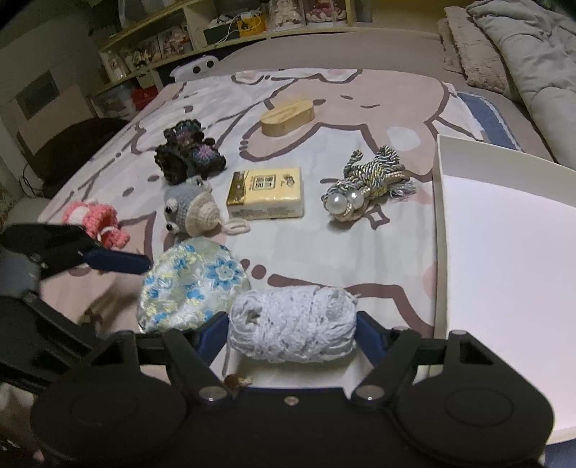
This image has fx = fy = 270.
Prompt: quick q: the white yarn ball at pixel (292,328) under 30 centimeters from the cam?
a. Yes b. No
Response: a

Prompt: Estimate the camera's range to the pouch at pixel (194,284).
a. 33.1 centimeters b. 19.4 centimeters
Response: b

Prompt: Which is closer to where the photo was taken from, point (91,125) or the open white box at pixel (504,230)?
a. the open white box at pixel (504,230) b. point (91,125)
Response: a

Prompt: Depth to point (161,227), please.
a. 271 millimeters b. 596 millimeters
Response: a

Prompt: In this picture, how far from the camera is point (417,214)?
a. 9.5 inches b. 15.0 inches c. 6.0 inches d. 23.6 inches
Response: a

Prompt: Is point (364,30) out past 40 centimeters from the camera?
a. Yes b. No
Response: a

